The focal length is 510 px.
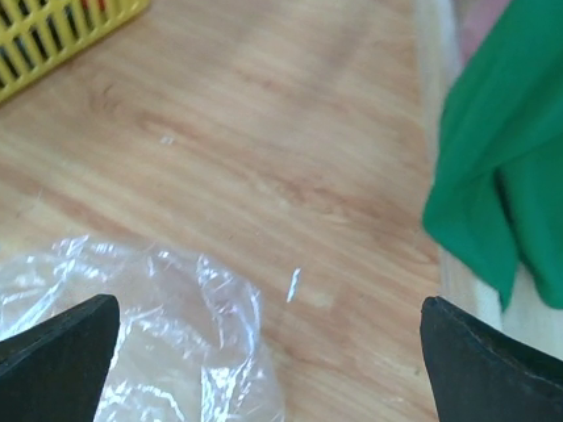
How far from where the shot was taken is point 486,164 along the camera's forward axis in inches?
10.68

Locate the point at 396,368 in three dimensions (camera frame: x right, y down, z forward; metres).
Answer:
(0.081, 0.111, 0.353)

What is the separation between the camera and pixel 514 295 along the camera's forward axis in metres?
0.374

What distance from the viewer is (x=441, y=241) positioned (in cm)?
30.4

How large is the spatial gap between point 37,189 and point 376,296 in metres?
0.269

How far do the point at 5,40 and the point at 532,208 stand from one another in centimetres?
40.2

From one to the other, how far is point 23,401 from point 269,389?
0.263m

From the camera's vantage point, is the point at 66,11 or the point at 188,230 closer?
the point at 188,230

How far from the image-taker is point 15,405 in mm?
93

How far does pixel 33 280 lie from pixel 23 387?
29.6 centimetres

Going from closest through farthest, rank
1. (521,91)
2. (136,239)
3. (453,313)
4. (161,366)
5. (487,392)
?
(487,392), (453,313), (521,91), (161,366), (136,239)

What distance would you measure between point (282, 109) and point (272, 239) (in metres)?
0.118

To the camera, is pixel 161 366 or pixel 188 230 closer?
pixel 161 366

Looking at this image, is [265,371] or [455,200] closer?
[455,200]

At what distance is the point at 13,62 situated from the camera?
1.354ft

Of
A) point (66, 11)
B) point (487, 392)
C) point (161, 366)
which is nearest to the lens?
point (487, 392)

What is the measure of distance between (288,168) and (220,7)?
6.99 inches

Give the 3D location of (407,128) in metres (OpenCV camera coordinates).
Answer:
(0.107, -0.070, 0.438)

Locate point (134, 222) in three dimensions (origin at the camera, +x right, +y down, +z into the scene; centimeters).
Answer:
(-11.0, 0.9, 38.6)

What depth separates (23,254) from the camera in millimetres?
371

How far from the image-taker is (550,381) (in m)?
0.083

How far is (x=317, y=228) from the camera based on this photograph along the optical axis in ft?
1.293

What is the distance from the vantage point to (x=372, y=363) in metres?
0.353
